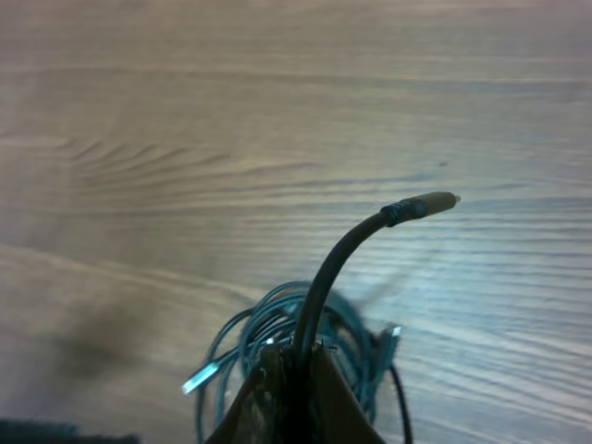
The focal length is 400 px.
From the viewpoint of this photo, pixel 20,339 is 36.5 cm away.
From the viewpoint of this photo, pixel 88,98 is 43.7 cm away.
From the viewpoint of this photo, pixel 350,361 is 29.9 cm away.
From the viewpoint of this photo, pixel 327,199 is 34.8 cm away.
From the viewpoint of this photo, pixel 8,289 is 38.3 cm away.
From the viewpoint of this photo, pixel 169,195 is 38.0 cm away.
